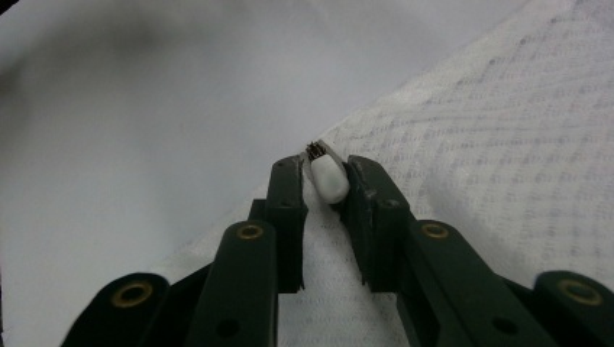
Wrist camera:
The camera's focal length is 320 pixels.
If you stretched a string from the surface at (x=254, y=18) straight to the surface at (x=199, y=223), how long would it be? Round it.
Around 11 cm.
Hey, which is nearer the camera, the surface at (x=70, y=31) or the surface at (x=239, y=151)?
The surface at (x=239, y=151) is closer.
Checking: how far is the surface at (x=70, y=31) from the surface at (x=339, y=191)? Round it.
Straight line: 23 cm.
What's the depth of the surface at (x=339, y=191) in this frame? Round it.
9 cm, roughly.
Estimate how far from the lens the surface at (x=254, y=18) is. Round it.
16 cm.
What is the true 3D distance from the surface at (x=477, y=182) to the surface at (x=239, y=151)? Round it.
Approximately 9 cm.
